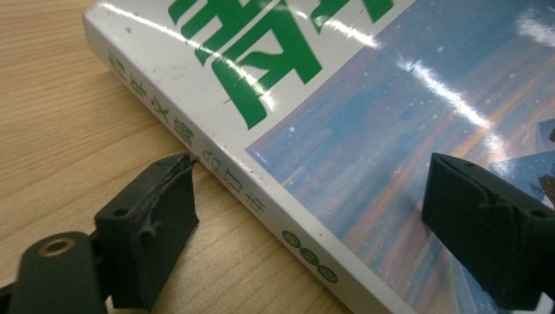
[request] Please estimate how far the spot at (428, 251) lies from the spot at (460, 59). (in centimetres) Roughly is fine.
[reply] 9
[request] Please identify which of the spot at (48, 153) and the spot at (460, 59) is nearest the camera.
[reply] spot at (48, 153)
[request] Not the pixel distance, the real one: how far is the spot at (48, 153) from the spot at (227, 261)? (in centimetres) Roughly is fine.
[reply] 7
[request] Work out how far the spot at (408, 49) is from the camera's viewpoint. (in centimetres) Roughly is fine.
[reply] 13
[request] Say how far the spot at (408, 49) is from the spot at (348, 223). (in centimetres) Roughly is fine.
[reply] 9
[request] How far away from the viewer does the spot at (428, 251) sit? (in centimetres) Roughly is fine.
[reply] 9
